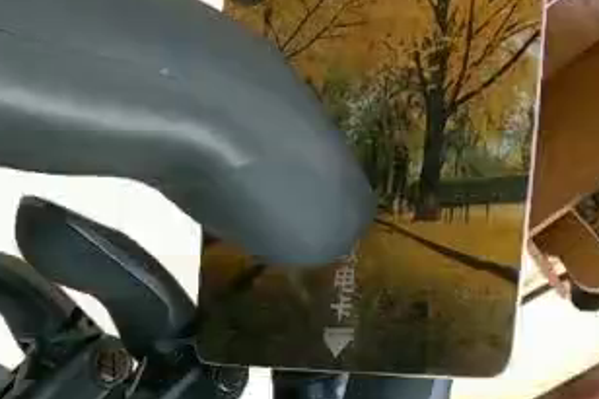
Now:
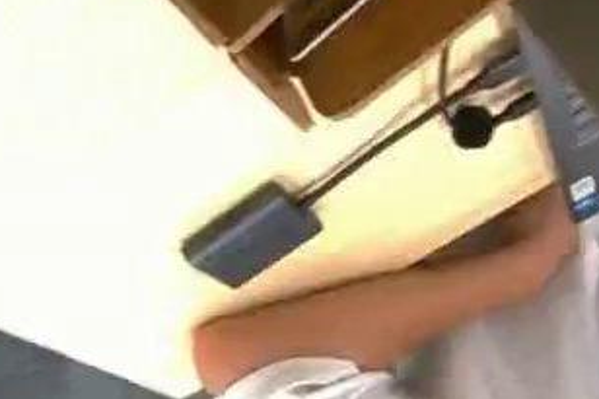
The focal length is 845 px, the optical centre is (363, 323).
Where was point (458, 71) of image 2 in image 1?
hidden
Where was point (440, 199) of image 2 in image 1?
[545, 353]
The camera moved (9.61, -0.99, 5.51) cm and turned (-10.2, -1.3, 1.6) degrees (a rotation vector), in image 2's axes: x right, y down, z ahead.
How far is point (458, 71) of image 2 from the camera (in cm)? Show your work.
Same point in image 1: hidden, so can't triangulate
Depth ≈ 45.2 cm
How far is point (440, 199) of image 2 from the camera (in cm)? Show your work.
Same point in image 1: (545, 353)
Lens distortion: small
Without the rotation = (545, 353) rotated by (10.2, 1.3, -1.6) degrees = (566, 196)
Shift in x = 566 - 440 = 126 px
Pixels from centre = 566 - 363 = 203 px
Depth = (focal length × move right - pixels from centre × move ahead) / shift = (845 × 9.61 - 203 × 5.51) / 126 = (8120.45 - 1118.53) / 126 = 7001.92 / 126 = 55.6 cm
